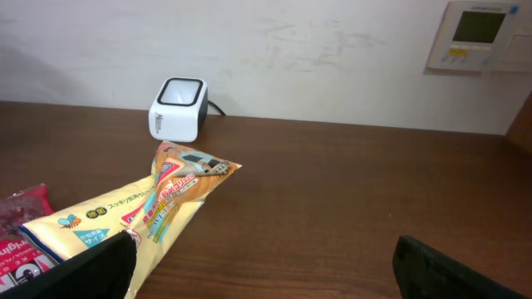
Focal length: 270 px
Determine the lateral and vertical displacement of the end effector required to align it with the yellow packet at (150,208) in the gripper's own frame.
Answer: 12.0 cm left / 10.4 cm down
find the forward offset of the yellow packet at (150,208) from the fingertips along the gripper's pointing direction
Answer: Approximately 16.0 cm
